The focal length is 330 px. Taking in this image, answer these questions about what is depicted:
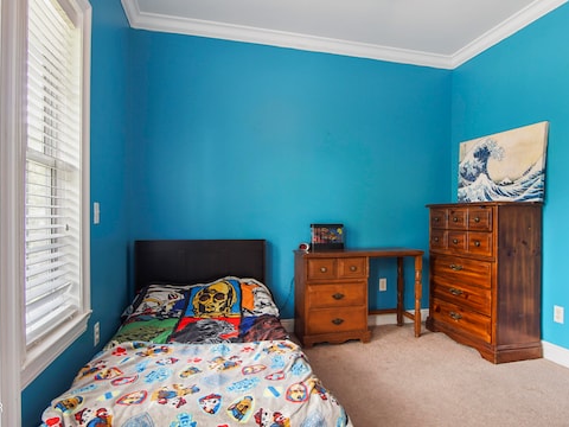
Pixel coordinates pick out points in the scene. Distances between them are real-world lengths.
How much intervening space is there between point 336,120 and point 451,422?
2609 millimetres

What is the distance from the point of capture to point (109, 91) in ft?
7.57

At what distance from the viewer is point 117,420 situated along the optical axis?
127 centimetres

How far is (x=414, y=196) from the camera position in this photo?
3447 mm

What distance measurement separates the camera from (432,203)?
11.3ft

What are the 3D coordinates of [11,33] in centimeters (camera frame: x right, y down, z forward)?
(-86, -57, 114)

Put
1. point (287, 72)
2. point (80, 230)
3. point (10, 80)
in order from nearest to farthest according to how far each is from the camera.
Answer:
point (10, 80) → point (80, 230) → point (287, 72)

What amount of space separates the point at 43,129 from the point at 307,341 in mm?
2258

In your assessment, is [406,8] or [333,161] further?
[333,161]

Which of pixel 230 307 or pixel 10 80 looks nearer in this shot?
pixel 10 80

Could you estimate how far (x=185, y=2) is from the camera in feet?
9.06

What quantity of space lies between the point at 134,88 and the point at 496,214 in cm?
312

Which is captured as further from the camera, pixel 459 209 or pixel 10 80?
pixel 459 209

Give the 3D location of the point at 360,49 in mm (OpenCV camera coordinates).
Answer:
(778, -1650, 3303)

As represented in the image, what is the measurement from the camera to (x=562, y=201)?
2364 millimetres

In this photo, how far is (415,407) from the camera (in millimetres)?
1896

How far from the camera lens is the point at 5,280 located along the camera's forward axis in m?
1.12

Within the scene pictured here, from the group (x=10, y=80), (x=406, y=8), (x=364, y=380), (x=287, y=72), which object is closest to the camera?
(x=10, y=80)

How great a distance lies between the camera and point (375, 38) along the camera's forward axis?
318 cm

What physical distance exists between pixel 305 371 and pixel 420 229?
2382mm

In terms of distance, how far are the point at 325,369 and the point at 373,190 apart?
1.78 meters

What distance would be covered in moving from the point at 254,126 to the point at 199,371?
2.19 metres

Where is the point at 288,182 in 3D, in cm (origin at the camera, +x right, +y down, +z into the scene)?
(5, -30, 321)
